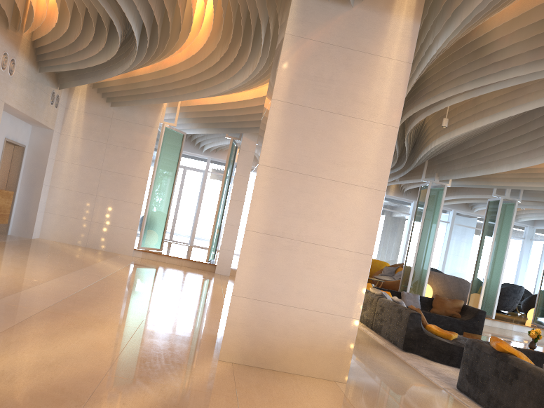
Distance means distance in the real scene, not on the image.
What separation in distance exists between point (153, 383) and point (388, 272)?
1565cm

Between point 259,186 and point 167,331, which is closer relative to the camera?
point 259,186

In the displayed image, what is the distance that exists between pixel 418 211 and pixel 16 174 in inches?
401

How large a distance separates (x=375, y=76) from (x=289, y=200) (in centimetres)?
144

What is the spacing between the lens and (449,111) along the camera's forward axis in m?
10.6

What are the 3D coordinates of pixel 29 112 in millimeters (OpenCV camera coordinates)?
(-4905, -1840, 12704)

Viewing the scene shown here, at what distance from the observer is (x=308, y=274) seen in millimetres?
5866

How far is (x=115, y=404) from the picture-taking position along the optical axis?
3.92 m

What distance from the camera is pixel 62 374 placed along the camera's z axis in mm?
4331

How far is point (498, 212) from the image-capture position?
1635 centimetres

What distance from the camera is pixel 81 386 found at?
13.6 feet

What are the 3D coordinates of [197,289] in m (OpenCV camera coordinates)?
(-1.35, 1.54, 11.20)

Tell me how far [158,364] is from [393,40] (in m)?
3.68

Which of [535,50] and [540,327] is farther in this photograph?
[540,327]

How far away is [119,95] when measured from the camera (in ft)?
48.0

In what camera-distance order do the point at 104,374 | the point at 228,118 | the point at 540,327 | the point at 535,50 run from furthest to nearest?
the point at 540,327, the point at 228,118, the point at 535,50, the point at 104,374

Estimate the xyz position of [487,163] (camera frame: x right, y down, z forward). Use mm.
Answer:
(4723, -878, 13648)

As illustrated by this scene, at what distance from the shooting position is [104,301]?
7774 millimetres

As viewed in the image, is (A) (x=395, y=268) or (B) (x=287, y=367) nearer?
(B) (x=287, y=367)

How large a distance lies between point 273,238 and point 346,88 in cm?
158

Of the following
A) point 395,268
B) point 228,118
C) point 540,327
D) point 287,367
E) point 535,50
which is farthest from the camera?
point 395,268

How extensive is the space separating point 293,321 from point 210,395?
4.87 feet

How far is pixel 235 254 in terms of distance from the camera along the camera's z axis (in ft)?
22.2
